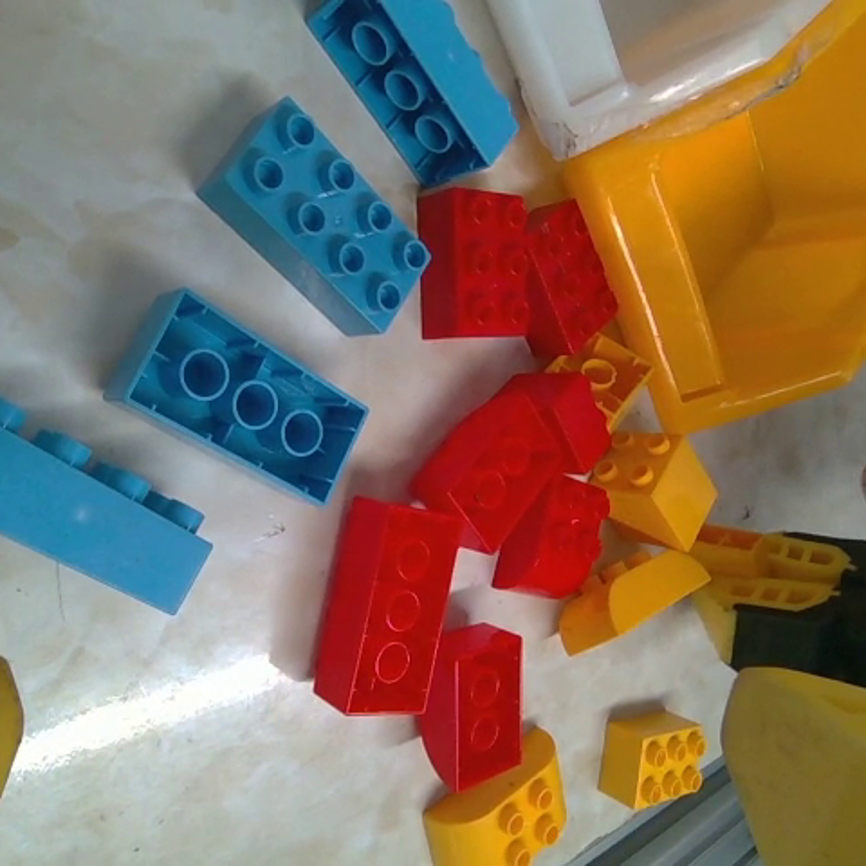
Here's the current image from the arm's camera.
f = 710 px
- Would getting the blue brick at (x=100, y=522) to the white container at (x=605, y=67) involve moving it closer to the camera or farther from the camera?
- Farther.
- Judging by the photo, is the blue brick at (x=100, y=522) more to the left or more to the right than the white container at (x=605, y=67)?
- Left.
- gripper needs to back off from the white container at (x=605, y=67) — up or down in the frame?
- Down.
- When the blue brick at (x=100, y=522) is moved to the white container at (x=605, y=67), is the motion up or down in the image?
- Up.
